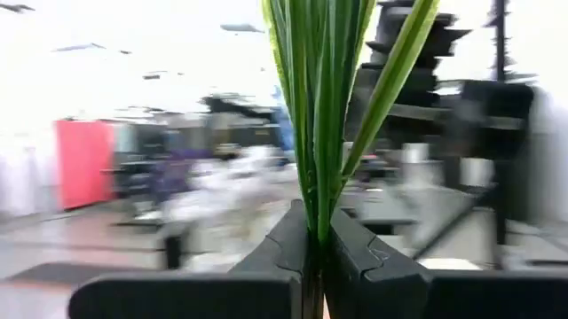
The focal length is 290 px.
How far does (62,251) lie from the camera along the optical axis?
3.19m

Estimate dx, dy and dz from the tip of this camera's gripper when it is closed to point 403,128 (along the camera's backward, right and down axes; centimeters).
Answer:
(-13.7, 9.0, -4.8)

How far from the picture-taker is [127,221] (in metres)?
4.05

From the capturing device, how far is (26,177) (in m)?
4.13

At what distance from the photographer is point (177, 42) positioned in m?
3.77

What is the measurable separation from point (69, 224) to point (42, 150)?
1.14m

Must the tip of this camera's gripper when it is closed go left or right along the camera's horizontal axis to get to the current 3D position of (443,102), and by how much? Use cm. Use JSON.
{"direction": "right", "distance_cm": 11.8}

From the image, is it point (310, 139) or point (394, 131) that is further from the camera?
point (394, 131)

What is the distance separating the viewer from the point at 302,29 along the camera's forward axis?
0.08 metres

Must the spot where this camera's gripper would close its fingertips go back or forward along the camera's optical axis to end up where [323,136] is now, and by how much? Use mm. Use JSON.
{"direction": "back", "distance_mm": 30}

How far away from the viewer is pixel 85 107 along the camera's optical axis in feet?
13.18

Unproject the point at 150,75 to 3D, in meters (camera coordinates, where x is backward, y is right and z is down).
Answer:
(-3.852, -1.831, -1.167)

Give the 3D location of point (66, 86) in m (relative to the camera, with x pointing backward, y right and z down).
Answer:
(-3.910, -3.027, -1.044)

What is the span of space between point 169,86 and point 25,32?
1735 mm

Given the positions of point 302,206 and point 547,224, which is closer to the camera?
point 302,206

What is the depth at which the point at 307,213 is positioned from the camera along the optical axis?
3.44 inches

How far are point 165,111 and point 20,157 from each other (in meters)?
2.19

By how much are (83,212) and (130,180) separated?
6.300 ft

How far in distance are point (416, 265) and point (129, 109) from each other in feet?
14.91

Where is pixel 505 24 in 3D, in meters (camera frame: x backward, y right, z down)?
(-0.554, 0.426, -0.269)

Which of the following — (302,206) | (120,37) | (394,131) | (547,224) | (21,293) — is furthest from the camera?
(120,37)

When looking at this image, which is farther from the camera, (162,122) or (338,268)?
(162,122)

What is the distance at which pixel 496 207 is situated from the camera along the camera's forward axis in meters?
0.59

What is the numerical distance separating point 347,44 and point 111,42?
4519mm

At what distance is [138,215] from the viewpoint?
393.8 cm

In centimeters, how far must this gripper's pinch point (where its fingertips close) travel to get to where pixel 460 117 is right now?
16.7

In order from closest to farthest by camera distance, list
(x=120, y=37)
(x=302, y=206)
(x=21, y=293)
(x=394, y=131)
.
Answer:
(x=302, y=206)
(x=394, y=131)
(x=21, y=293)
(x=120, y=37)
